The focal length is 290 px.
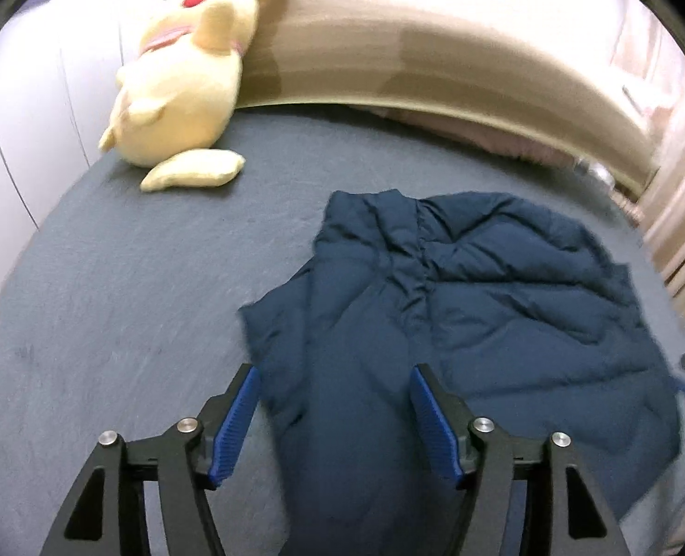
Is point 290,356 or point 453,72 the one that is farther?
point 453,72

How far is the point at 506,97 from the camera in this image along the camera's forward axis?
37.5 cm

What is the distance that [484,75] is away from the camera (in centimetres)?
35.7

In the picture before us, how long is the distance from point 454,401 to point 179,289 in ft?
0.69

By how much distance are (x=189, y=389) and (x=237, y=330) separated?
56mm

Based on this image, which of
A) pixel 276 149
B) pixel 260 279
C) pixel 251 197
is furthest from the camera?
pixel 276 149

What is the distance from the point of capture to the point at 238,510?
0.12m

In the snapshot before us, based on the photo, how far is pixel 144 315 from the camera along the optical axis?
0.18 meters

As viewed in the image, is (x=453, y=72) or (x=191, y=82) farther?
(x=453, y=72)

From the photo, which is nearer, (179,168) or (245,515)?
(245,515)

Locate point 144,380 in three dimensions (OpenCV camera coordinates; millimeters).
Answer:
(-138, 69, 154)

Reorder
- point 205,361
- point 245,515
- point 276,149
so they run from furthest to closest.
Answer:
point 276,149
point 205,361
point 245,515

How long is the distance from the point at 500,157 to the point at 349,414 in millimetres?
666

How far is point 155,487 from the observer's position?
0.11 m

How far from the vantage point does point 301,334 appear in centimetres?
15.2

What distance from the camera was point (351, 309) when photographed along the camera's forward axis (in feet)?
0.54

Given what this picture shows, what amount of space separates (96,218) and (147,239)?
10.7 cm

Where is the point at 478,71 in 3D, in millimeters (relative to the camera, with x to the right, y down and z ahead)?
(235, -361, 354)

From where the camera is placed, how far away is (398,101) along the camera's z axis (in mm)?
420

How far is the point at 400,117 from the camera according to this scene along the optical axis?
1.573ft

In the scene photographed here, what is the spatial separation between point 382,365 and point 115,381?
0.19 metres

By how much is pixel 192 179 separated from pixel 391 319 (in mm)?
263

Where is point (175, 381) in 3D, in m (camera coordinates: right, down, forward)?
(-0.113, 0.069, 0.160)
